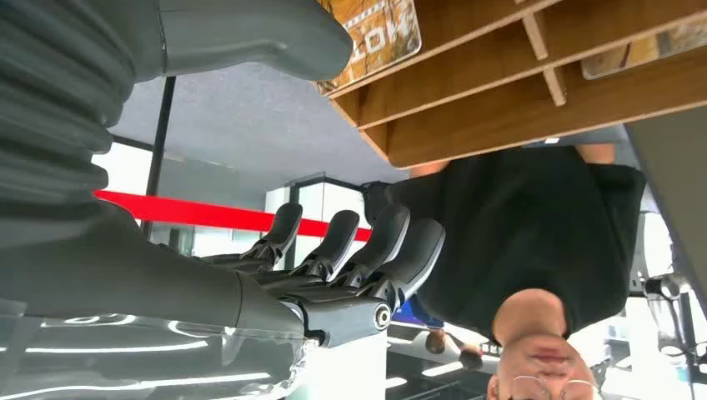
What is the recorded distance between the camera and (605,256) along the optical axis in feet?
1.85

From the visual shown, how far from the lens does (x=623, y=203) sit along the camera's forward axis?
1.926ft

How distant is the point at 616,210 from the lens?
0.59m

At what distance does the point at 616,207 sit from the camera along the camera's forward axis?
588 mm
